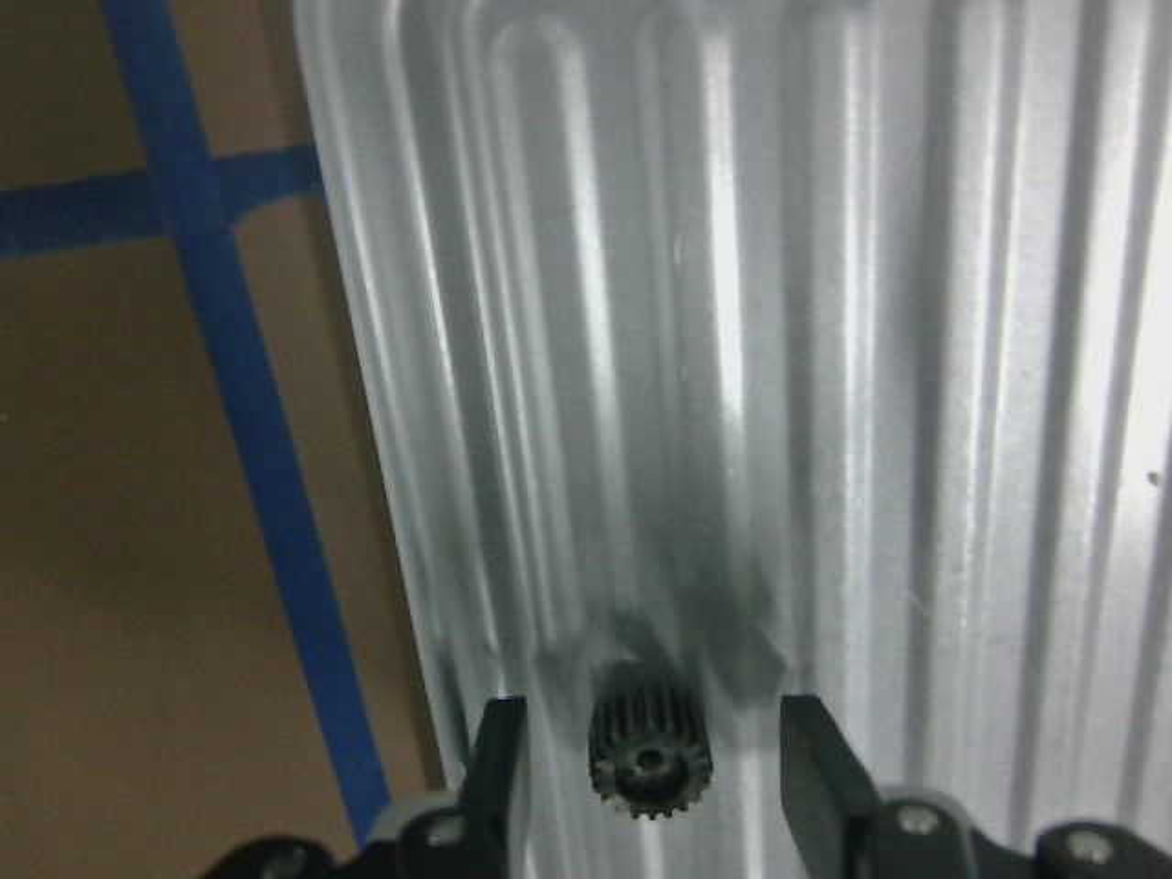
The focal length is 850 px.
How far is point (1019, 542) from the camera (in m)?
0.144
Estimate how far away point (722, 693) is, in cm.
15.7
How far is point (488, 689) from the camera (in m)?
0.158
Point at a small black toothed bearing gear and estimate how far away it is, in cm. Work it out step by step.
Position in the image: (649, 737)
Edge pixels: (642, 686), (656, 817)
Apparent span = √((656 - 642)² + (817 - 686)²) = 132 px
Physical span ≈ 2.2 cm
Depth = focal length × physical span / apparent span = 850 × 2.2 / 132 = 14.2 cm
